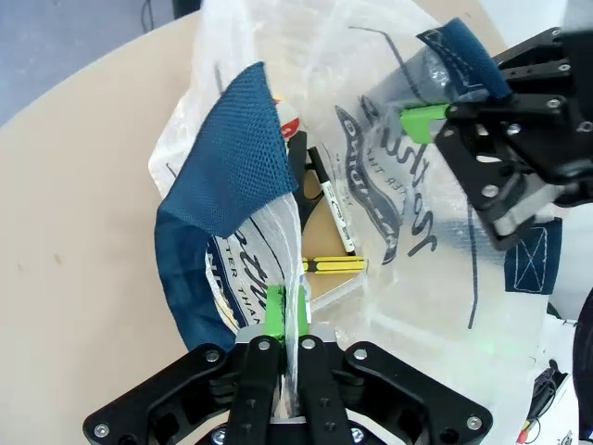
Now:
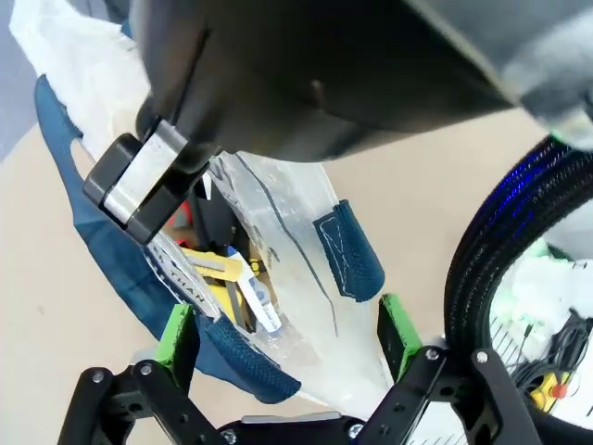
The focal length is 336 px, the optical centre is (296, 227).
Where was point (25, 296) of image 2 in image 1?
[40, 244]
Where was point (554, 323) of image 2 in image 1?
[534, 370]
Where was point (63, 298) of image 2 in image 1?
[84, 255]
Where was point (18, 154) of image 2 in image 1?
[64, 89]
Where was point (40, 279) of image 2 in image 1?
[61, 229]
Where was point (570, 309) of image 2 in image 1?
[550, 360]
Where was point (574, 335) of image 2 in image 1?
[543, 387]
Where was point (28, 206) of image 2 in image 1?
[64, 148]
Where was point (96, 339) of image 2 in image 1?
[113, 306]
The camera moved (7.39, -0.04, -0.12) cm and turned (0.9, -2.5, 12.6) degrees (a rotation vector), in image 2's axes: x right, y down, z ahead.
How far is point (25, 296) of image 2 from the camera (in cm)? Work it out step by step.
Same point in image 1: (40, 244)
Lens distortion: too large to triangulate
Estimated depth: about 32.2 cm
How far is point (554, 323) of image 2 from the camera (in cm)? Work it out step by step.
Same point in image 1: (534, 370)
Lens distortion: too large to triangulate
Estimated depth: about 56.9 cm
